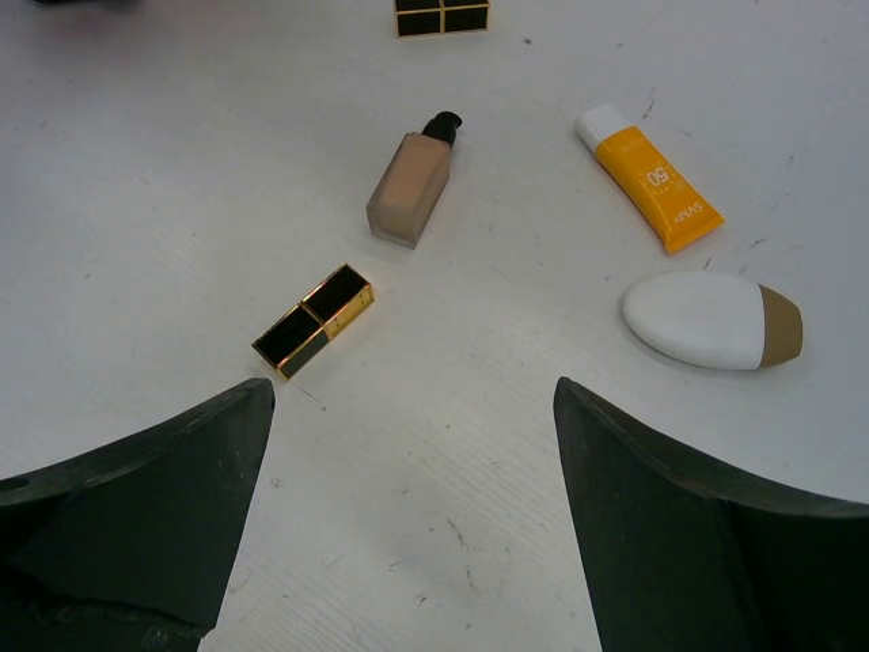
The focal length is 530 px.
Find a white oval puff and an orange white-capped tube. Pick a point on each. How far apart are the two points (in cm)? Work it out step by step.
White oval puff: at (706, 321), depth ≈ 30.3 cm
Orange white-capped tube: at (651, 179), depth ≈ 34.8 cm
Offset in the image plane ≈ 9.5 cm
Depth offset = 34.8 - 30.3 = 4.5 cm
Distance = √(offset in the image plane² + depth offset²) = √(9.5² + 4.5²) = 10.5 cm
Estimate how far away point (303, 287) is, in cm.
33.9
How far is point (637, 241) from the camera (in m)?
0.350
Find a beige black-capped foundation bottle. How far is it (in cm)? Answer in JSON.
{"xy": [412, 185], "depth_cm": 33.3}
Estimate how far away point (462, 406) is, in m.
0.308
